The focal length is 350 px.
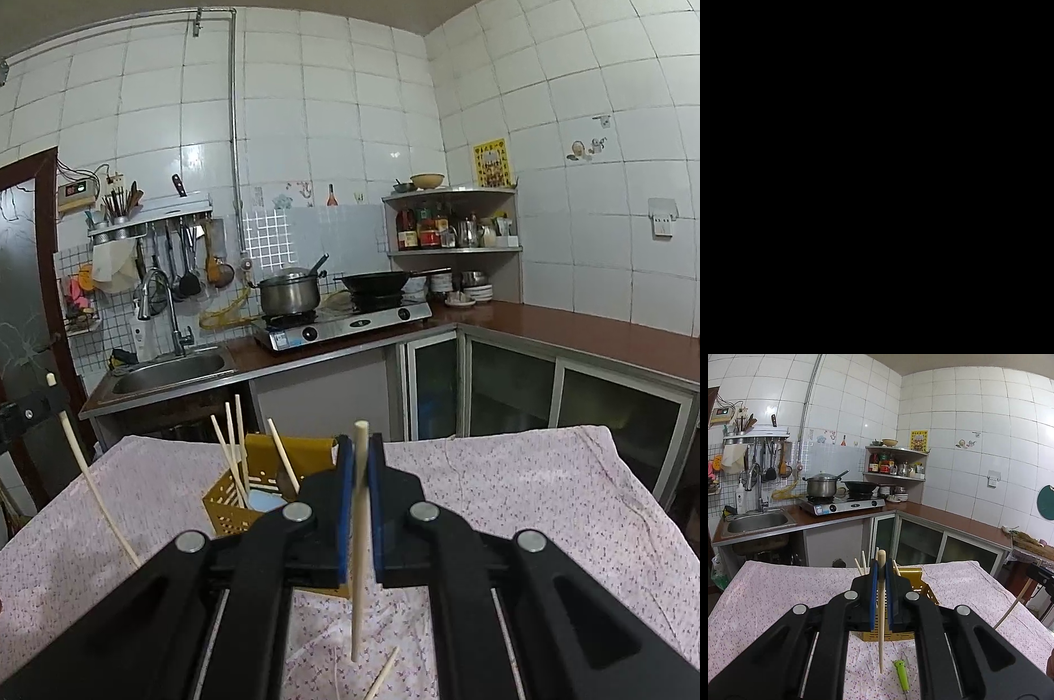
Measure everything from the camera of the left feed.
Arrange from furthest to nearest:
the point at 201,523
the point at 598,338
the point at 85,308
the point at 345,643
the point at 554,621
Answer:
the point at 85,308 > the point at 598,338 > the point at 201,523 > the point at 345,643 > the point at 554,621

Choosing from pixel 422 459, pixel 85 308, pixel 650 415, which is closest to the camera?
pixel 422 459

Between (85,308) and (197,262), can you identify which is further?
(197,262)

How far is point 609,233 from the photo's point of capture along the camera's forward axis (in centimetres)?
119.1

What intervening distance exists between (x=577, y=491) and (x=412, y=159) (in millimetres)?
2023

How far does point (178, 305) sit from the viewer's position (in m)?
1.421

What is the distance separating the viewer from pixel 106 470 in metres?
0.563

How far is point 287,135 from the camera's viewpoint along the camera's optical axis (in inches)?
60.59

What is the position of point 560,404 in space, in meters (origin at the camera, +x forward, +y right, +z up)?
(1.073, 0.753, -0.194)

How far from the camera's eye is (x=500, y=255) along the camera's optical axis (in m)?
1.816

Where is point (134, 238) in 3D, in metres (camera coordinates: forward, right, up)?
(1.227, -0.927, 0.476)

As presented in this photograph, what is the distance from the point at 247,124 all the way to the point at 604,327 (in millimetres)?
1913

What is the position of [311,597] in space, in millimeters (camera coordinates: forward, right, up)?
(324, -46, -282)

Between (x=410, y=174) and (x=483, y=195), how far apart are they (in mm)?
488

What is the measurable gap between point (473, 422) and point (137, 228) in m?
1.795

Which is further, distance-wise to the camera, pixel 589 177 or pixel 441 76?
pixel 441 76

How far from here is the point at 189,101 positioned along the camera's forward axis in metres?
1.265

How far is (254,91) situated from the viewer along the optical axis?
139.1 centimetres

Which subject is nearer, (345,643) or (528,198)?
(345,643)

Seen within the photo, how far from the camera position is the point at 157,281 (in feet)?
4.461

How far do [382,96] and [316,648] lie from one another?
2361mm

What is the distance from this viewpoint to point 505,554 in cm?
6.6

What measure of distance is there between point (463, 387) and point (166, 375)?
4.204ft
